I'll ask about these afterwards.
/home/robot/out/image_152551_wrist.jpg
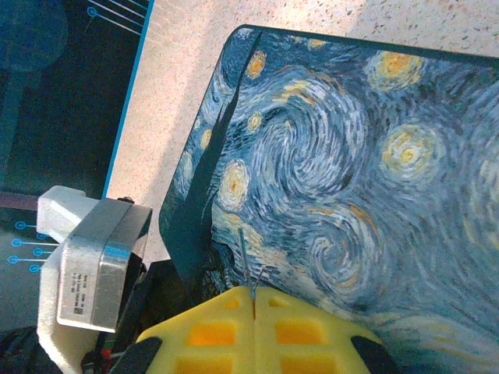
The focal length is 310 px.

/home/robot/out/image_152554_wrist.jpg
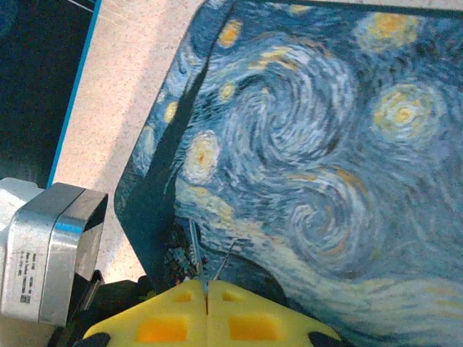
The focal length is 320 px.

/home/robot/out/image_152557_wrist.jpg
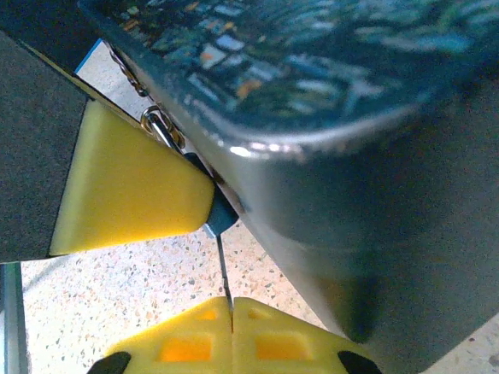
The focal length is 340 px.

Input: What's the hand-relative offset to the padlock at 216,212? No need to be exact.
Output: left 0 in, up 1 in and forward 1 in
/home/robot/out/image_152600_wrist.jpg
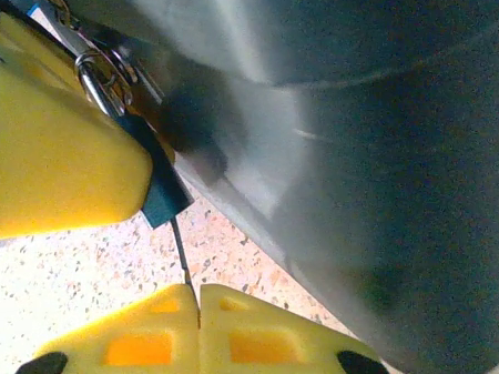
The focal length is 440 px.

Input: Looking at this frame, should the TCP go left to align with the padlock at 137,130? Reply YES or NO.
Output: YES
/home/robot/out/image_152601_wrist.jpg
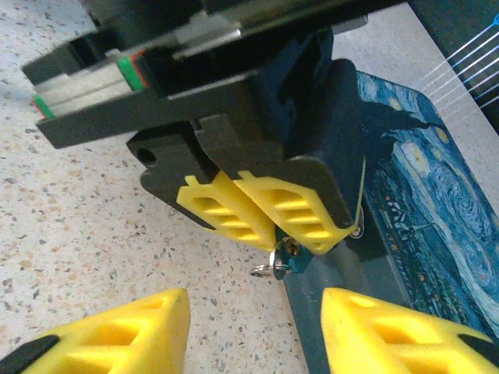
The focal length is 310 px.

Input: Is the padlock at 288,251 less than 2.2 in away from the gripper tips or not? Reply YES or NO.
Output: YES
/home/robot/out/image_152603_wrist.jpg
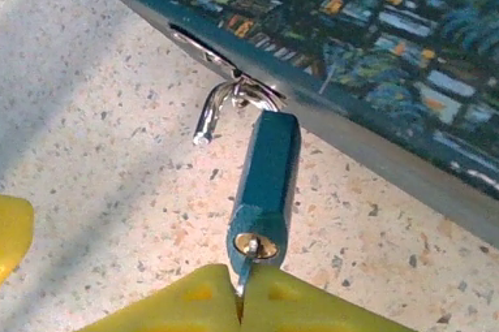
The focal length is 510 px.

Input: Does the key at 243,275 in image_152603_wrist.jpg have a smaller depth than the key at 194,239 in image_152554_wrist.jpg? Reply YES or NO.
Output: YES
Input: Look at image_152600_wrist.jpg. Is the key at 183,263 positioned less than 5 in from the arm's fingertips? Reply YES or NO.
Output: YES
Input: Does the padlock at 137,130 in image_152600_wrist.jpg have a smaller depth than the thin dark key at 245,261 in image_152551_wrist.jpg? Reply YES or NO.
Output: YES
